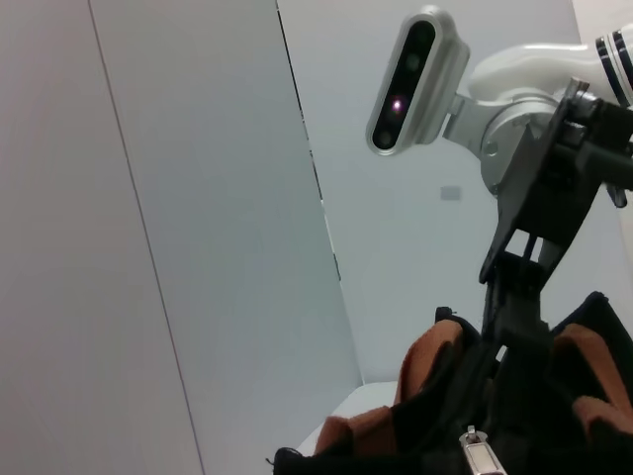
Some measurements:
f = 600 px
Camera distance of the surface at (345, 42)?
Roughly 917 millimetres.
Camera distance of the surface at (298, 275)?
Roughly 850 millimetres.
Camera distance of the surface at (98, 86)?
Roughly 566 millimetres.
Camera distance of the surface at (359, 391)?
Roughly 943 millimetres.
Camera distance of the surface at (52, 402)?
Roughly 460 millimetres.
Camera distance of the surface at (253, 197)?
Roughly 779 millimetres.
